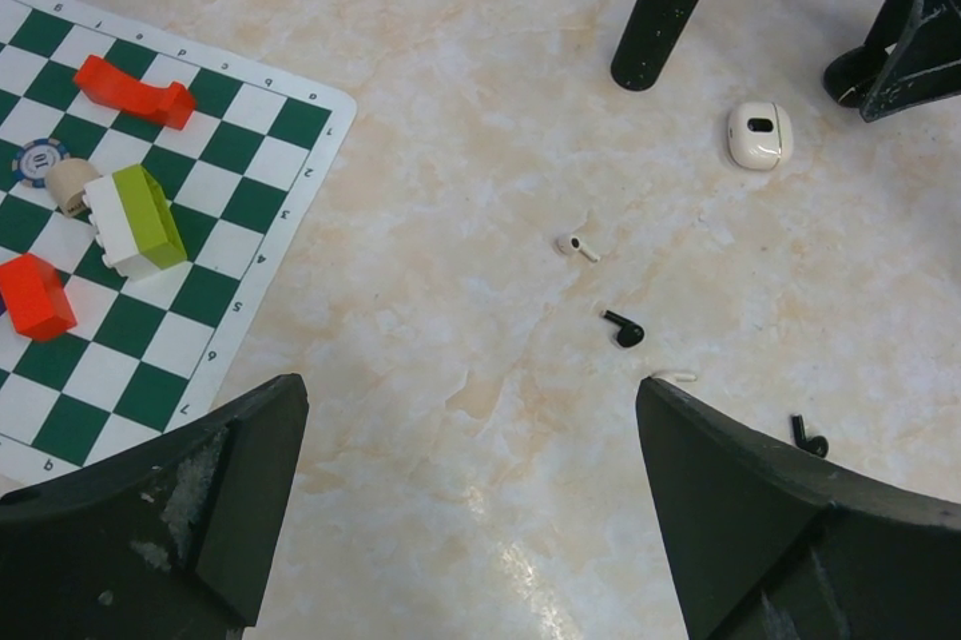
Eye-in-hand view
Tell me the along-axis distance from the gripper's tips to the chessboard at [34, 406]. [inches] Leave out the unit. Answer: 4.5
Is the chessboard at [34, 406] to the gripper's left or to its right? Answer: left
